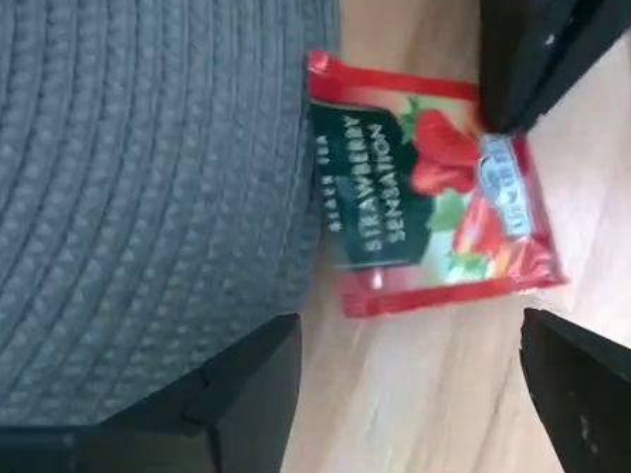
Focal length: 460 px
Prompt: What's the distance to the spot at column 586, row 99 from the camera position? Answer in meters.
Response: 0.16 meters

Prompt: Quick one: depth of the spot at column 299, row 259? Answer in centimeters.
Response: 12 centimeters

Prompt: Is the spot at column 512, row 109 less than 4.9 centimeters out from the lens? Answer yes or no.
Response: No

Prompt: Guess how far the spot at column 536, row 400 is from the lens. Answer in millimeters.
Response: 93 millimeters

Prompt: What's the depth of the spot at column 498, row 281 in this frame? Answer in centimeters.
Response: 12 centimeters

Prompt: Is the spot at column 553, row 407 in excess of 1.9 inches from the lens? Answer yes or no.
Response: Yes

